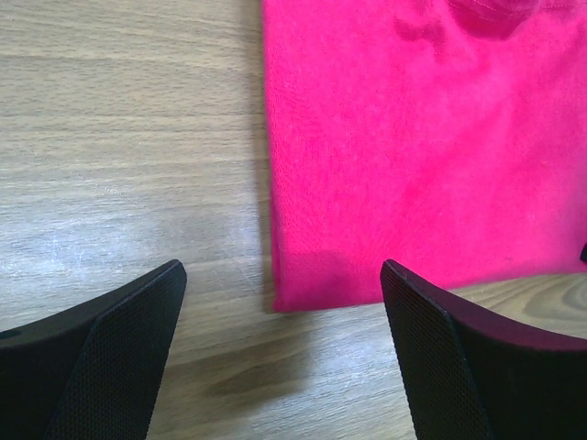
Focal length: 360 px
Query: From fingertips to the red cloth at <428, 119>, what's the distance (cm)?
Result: 12.5
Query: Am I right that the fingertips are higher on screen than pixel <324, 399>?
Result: yes
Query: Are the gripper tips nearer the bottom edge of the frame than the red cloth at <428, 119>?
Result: yes
